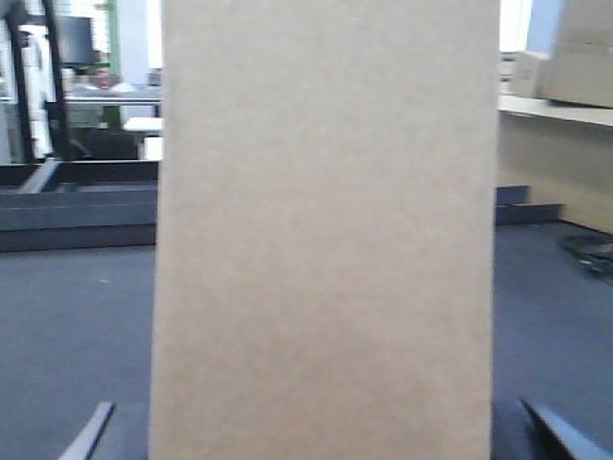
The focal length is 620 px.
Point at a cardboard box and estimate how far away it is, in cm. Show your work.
Location: (318, 449)
Edges: (157, 288), (489, 295)
Apparent size = sqrt((489 - 157)^2 + (295 - 288)^2) = 332 px
True size: about 4.7 cm
Depth = focal length * true size / apparent size = 620 * 4.7 / 332 = 8.8 cm
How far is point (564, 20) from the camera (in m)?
1.164
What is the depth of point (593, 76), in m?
1.224
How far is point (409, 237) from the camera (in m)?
0.086
